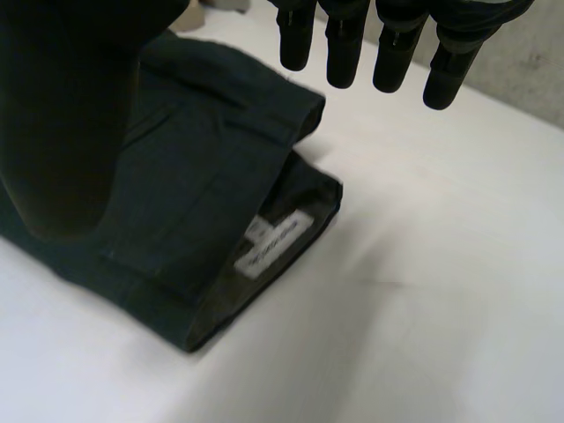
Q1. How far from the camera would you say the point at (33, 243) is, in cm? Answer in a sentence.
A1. From the lens, the point at (33, 243) is about 20.3 cm away.

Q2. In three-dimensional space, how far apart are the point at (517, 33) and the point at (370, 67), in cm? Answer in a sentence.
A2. The 3D distance between the point at (517, 33) and the point at (370, 67) comes to 23.1 cm.

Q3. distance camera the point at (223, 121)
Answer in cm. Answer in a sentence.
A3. The camera is separated from the point at (223, 121) by 26.1 cm.

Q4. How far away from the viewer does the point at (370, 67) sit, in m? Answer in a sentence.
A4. The point at (370, 67) lies at roughly 0.533 m from the camera.

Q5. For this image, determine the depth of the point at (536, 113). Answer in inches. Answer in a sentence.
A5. The depth of the point at (536, 113) is 21.9 in.

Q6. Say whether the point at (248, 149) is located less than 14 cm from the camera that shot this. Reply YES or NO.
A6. NO

